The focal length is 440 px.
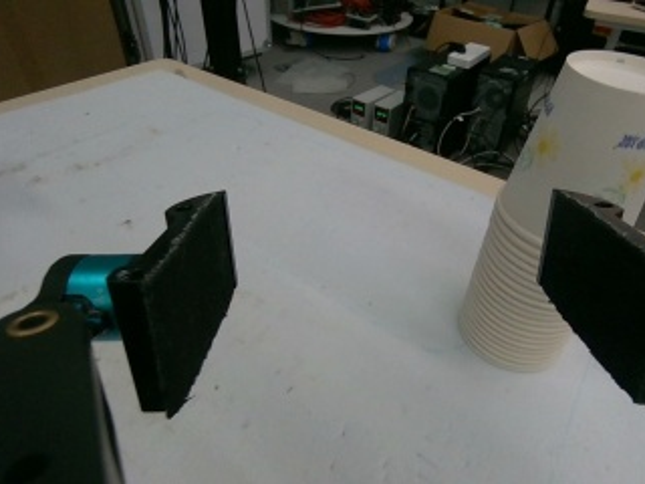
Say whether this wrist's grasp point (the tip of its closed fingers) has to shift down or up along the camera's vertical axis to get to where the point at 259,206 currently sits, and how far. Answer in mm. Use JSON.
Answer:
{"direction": "up", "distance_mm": 39}

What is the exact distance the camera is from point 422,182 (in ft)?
1.463

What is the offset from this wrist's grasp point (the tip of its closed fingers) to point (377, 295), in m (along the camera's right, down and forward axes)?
(0.025, 0.034, 0.215)

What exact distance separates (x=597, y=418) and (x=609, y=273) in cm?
22.5

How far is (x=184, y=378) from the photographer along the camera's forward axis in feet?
0.275

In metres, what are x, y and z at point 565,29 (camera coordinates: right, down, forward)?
(1.391, -1.220, 2.401)

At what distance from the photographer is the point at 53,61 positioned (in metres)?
1.689

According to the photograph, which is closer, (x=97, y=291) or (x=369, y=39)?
(x=97, y=291)

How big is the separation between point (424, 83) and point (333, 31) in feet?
4.292

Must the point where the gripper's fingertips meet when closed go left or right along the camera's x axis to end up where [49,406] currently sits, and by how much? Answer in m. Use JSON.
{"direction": "left", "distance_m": 0.049}

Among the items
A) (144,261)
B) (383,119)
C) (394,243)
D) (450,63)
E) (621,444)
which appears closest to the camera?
(144,261)

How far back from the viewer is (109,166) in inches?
18.29

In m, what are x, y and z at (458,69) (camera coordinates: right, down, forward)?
(0.486, -0.616, 1.529)

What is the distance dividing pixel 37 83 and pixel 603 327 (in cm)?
203.8

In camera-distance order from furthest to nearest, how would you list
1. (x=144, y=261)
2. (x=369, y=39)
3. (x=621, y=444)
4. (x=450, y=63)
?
1. (x=369, y=39)
2. (x=450, y=63)
3. (x=621, y=444)
4. (x=144, y=261)

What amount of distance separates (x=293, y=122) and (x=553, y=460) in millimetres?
446

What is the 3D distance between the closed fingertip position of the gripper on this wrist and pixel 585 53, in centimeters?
16.4

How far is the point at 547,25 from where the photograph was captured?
2.361 metres

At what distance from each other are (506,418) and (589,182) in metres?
0.146

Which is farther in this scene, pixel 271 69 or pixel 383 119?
pixel 271 69

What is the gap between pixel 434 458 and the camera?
0.235 meters

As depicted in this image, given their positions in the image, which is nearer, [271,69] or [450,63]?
[450,63]

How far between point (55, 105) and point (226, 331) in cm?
44.3

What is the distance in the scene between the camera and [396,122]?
172.5 cm

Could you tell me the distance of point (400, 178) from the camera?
0.450 m

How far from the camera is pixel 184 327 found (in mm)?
84

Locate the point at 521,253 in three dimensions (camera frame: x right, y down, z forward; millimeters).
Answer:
(106, 6, 227)
